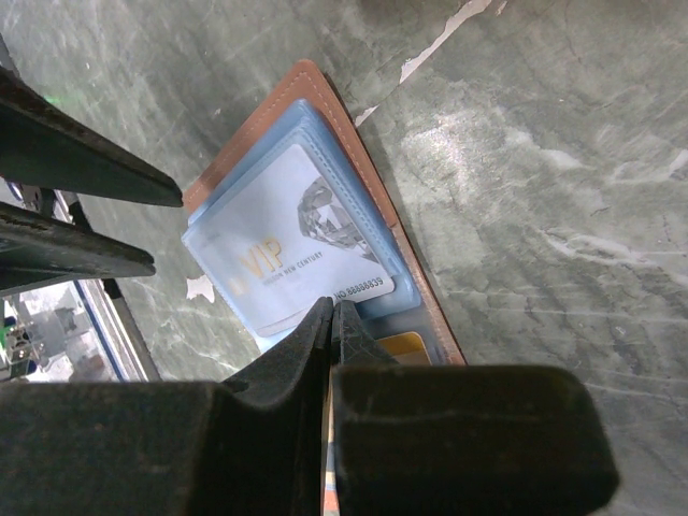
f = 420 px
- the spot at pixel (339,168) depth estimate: 5.0 in
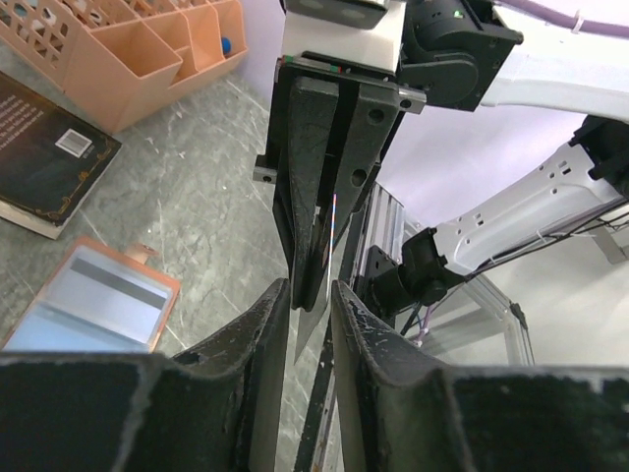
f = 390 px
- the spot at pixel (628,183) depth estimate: 14.6 in
